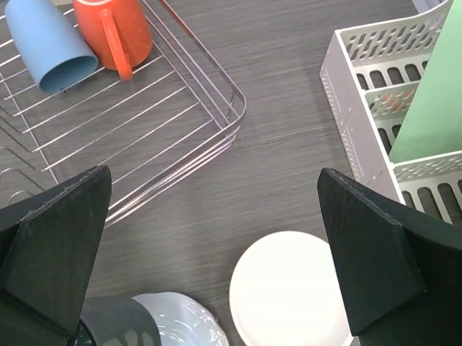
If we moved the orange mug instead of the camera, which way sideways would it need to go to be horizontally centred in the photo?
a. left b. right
b

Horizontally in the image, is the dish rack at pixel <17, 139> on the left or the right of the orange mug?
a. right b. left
b

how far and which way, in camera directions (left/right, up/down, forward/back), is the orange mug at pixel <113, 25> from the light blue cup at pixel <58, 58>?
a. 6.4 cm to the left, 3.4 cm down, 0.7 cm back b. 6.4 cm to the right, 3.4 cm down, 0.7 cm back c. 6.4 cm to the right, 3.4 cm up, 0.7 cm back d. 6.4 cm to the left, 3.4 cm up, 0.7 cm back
c

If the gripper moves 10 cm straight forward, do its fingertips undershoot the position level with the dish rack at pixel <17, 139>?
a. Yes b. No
a

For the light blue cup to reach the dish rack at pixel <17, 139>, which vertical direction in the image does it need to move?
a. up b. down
b

